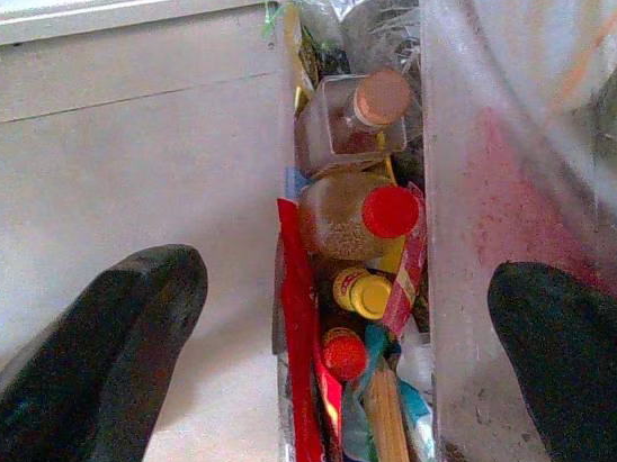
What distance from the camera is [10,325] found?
0.600 metres

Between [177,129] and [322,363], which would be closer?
[322,363]

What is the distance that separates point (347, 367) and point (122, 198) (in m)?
0.409

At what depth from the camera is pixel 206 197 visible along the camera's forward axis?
64.8 centimetres

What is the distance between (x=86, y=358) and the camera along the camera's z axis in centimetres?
6.2

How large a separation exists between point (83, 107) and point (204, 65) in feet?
0.566

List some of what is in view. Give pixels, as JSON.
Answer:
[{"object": "door bin", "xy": [480, 220]}, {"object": "red-capped jar", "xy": [350, 217]}]

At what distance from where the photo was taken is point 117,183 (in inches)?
24.51

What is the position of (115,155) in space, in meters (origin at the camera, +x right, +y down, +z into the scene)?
(-0.264, -0.103, 0.621)

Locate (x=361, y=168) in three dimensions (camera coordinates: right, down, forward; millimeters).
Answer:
(50, -60, 430)

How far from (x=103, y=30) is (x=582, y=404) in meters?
0.705

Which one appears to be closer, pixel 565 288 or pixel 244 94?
pixel 565 288

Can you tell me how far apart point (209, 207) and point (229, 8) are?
0.286m

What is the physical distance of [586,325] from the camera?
74mm

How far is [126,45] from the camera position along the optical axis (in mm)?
623

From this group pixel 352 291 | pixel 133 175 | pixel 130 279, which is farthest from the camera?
pixel 133 175

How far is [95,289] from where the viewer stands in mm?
72

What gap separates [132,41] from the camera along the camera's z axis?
62.5cm
